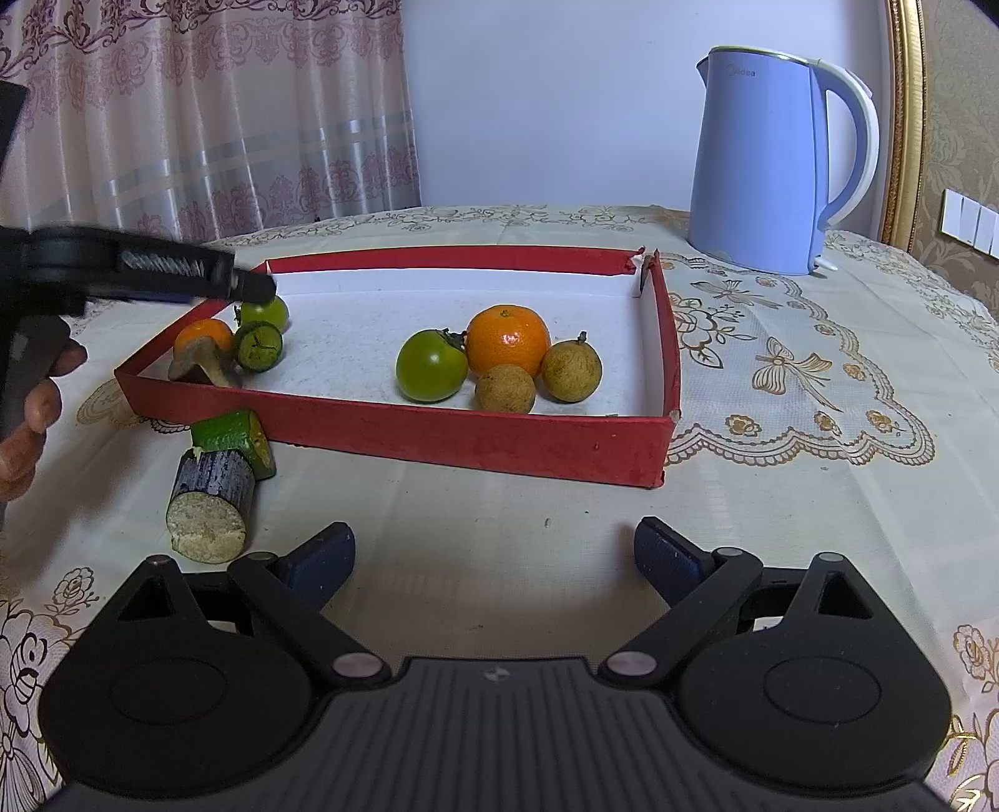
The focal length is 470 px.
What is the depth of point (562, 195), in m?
1.037
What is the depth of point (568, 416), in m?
0.158
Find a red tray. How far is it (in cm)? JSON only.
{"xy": [436, 430], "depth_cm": 17.2}
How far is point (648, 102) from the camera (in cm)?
80.7
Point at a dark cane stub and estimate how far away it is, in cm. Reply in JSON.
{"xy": [208, 500], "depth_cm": 14.0}
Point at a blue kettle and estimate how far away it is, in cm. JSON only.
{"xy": [761, 168], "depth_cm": 33.3}
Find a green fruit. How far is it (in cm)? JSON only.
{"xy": [431, 366], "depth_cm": 20.8}
